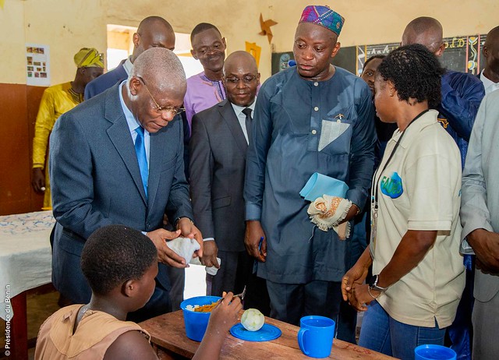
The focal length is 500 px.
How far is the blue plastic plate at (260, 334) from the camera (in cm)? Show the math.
Endpoints: (229, 332), (281, 332)
True span: about 20.3 cm
Span in pixels = 281 - 229 = 52 px
Distance = focal length * true span / span in pixels = 500 * 20.3 / 52 = 195.2 cm
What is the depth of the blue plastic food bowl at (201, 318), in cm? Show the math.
Endpoints: (199, 296), (199, 342)
True span: about 17.7 cm
Span in pixels = 342 - 296 = 46 px
Distance = focal length * true span / span in pixels = 500 * 17.7 / 46 = 192.4 cm
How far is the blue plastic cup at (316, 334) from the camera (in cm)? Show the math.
Endpoints: (316, 315), (316, 358)
True span: about 15.2 cm
Span in pixels = 358 - 315 = 43 px
Distance = focal length * true span / span in pixels = 500 * 15.2 / 43 = 176.7 cm
